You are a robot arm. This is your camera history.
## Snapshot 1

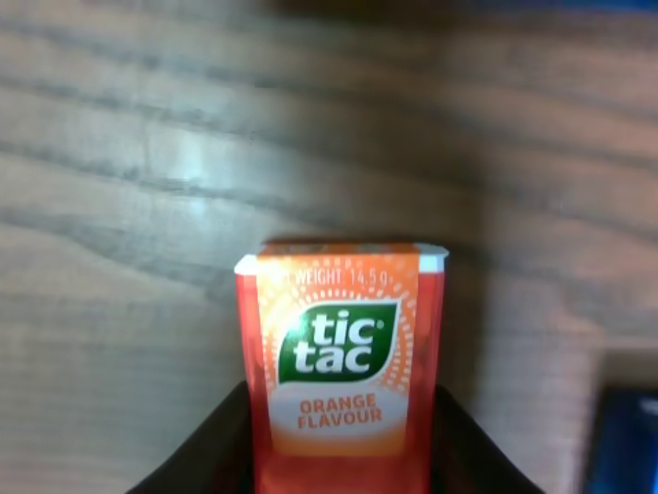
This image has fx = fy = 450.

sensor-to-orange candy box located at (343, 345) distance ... 7.9 centimetres
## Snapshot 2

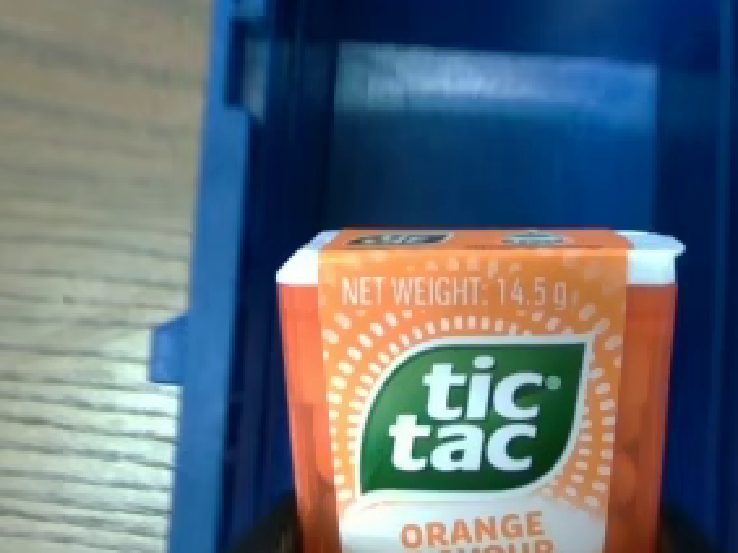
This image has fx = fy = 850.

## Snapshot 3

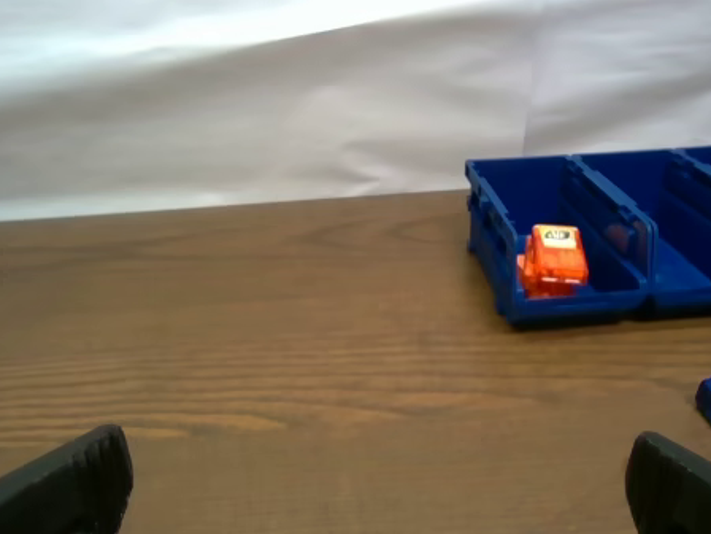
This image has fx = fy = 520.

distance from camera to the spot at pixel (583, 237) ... 44.1 centimetres
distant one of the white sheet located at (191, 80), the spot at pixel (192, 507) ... the white sheet located at (191, 80)
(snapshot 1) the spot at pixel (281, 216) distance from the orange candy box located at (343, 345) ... 3.2 centimetres
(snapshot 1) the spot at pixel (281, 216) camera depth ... 9.6 centimetres
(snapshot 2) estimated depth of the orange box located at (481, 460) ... 7.8 centimetres
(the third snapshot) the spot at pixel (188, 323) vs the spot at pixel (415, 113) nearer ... the spot at pixel (188, 323)
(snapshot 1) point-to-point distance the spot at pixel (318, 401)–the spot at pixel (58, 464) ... 7.4 centimetres
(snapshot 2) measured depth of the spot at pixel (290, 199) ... 16.4 centimetres
